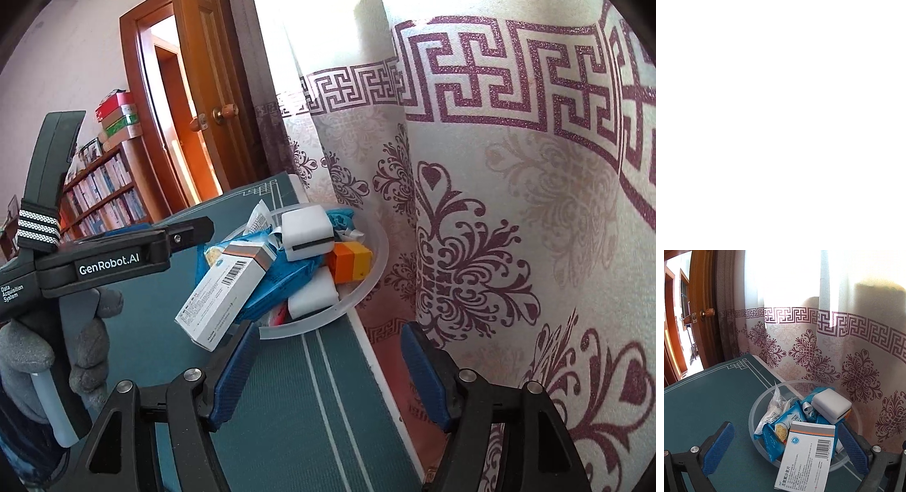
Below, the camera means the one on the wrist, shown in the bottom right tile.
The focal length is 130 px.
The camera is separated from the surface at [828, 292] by 18.5cm.
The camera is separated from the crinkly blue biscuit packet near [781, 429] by 17.1cm.
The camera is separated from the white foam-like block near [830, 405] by 19.2cm.
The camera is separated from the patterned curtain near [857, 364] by 26.7cm.
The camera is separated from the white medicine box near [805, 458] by 12.7cm.
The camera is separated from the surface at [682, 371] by 189.0cm.
